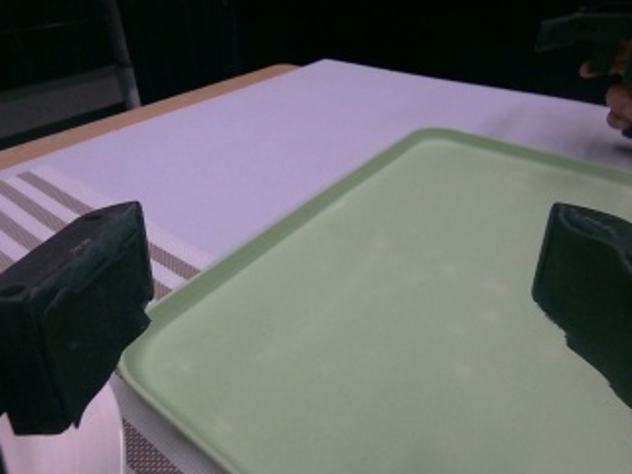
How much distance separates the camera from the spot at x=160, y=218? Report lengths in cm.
approx. 32.9 cm
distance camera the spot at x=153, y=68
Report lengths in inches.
approx. 60.6 in
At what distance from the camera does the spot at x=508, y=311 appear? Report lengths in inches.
approx. 9.7 in
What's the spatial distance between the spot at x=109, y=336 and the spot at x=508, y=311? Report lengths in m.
approx. 0.228 m
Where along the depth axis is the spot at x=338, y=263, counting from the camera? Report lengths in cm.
approx. 28.0 cm
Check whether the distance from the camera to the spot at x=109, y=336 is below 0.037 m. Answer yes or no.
no
